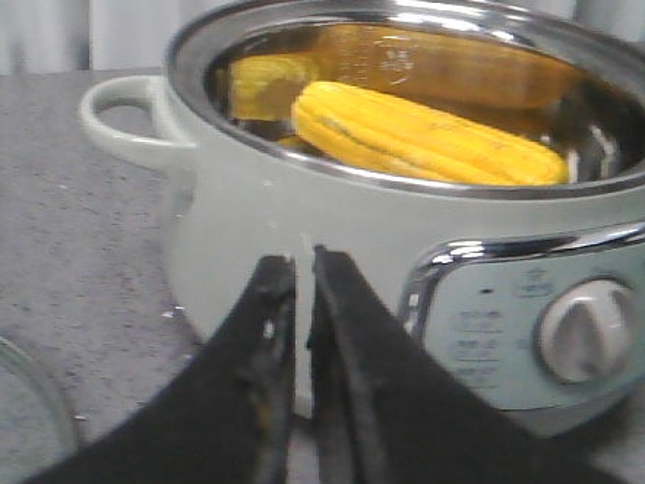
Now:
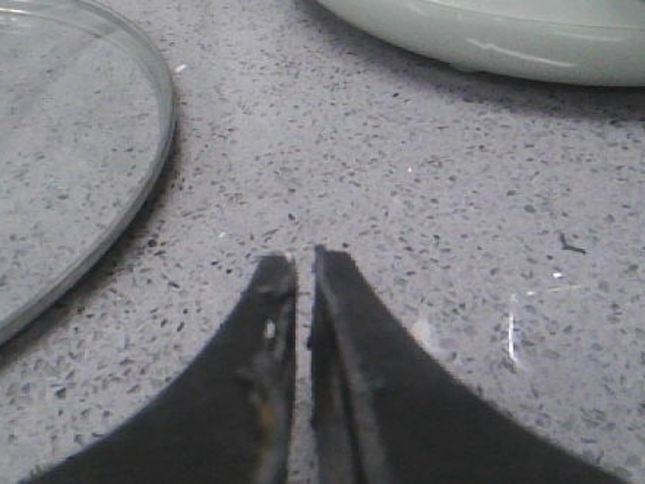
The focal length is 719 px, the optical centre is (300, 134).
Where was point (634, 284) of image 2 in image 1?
out of view
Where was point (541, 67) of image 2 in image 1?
hidden
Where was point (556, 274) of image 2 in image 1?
out of view
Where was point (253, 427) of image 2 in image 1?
on the gripper
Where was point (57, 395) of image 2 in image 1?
out of view
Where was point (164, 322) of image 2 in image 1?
out of view
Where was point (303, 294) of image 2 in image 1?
moved
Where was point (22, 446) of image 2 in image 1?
out of view
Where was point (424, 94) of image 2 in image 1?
hidden
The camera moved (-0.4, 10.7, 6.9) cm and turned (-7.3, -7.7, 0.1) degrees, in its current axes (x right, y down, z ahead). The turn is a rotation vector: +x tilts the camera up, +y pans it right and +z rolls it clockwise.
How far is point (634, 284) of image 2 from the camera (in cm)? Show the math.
Match in image 1: out of view, so can't triangulate
Depth ~ 18.2 cm
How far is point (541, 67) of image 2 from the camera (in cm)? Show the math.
Match in image 1: hidden, so can't triangulate
Depth ~ 23.1 cm
